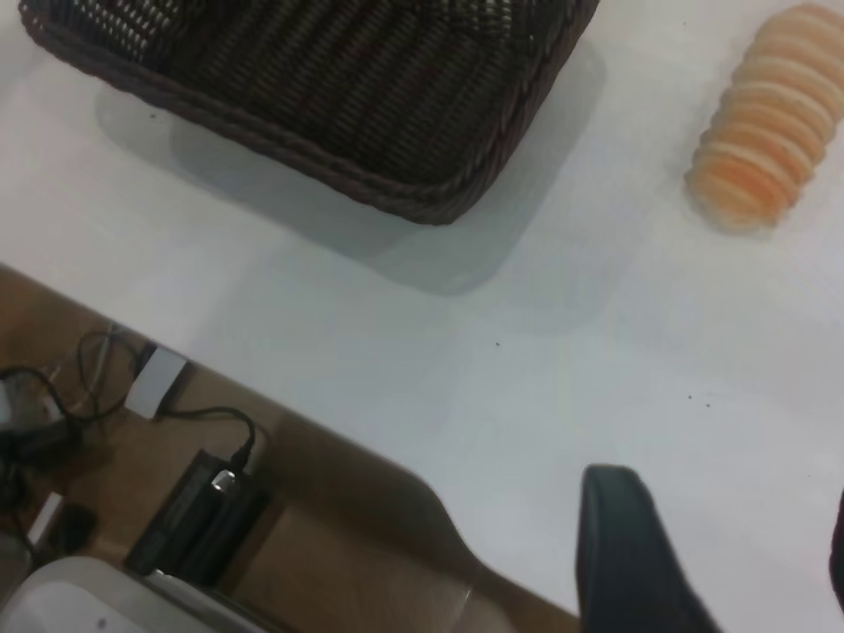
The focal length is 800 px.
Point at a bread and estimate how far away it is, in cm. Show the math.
Location: (762, 145)
Endpoints: (726, 91), (827, 142)
Size in the image = √((827 - 726)² + (142 - 91)²) = 113 px
Real size ≈ 6.2 cm
Depth = focal length · real size / size in the image = 800 · 6.2 / 113 = 43.9 cm
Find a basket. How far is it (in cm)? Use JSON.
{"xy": [402, 102], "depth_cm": 51.1}
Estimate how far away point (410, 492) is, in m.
1.303
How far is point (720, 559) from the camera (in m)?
0.401
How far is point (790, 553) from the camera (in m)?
0.399
